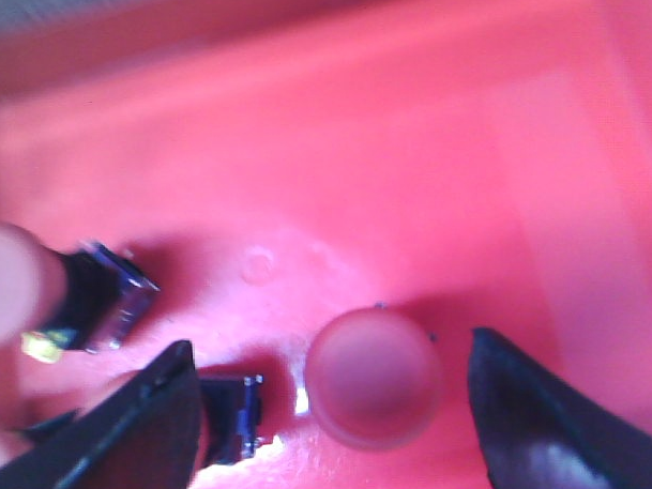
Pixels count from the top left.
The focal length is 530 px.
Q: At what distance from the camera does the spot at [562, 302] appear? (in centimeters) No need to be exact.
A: Approximately 21 cm.
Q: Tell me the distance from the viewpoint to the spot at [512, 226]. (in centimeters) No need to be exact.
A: Approximately 22 cm.
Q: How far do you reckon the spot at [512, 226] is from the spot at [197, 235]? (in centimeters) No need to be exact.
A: Approximately 13 cm.
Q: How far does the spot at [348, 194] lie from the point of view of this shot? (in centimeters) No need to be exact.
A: Approximately 23 cm.
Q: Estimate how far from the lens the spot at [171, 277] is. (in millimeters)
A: Approximately 228 mm.
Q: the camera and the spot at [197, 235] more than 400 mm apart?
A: Nope.
